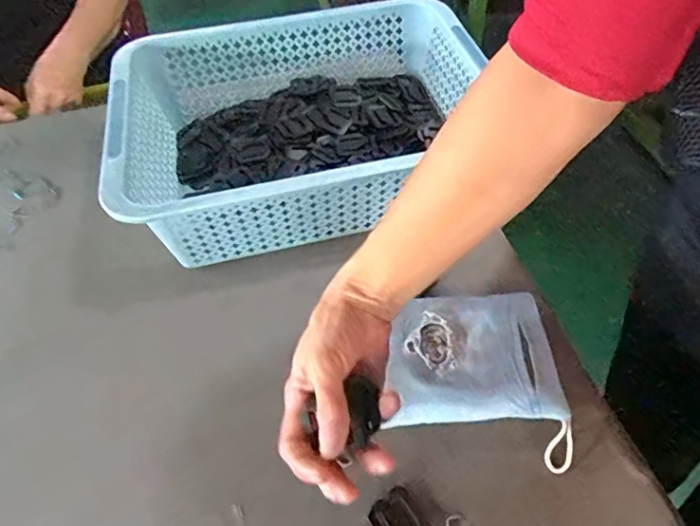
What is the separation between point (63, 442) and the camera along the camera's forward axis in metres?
0.466

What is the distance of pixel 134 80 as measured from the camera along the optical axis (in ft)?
1.922

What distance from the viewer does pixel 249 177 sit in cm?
61.0

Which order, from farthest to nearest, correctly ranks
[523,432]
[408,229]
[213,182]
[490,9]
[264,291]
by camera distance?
[490,9], [213,182], [264,291], [523,432], [408,229]

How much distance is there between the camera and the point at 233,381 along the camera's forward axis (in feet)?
1.633

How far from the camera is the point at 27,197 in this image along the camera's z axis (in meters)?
0.635

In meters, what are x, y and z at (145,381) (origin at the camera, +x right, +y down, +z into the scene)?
(-0.181, 0.104, 0.494)

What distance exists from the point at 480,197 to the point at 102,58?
0.792 m

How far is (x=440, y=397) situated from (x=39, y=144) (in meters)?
0.592

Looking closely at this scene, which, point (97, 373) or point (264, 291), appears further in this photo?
point (264, 291)

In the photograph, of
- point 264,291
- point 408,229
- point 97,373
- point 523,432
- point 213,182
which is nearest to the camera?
point 408,229

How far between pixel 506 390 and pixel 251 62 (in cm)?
48.8

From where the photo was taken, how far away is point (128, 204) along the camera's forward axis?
1.484 feet

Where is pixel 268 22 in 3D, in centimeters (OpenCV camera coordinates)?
(-9.7, -29.0, 63.5)

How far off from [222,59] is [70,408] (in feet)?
1.379

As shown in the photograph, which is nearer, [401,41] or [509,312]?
[509,312]

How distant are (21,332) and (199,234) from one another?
0.187 m

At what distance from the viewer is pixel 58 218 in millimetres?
617

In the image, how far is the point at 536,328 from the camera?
0.458 meters

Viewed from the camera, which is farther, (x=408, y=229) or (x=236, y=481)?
(x=236, y=481)

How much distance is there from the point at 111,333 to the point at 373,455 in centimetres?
29.7

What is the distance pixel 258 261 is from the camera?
1.846 feet

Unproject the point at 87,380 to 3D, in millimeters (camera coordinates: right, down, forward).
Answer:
(-229, 101, 489)
